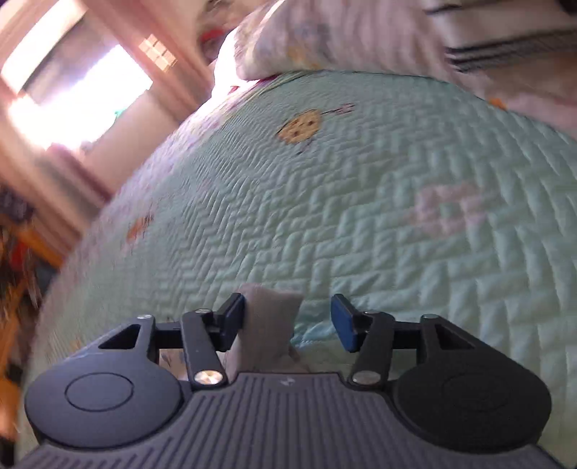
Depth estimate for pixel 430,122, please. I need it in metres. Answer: 0.199
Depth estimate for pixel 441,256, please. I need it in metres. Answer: 0.129
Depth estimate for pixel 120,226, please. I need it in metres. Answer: 0.642
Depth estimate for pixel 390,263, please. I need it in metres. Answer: 0.146
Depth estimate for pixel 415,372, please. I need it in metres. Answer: 0.054
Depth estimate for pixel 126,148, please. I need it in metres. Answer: 1.894
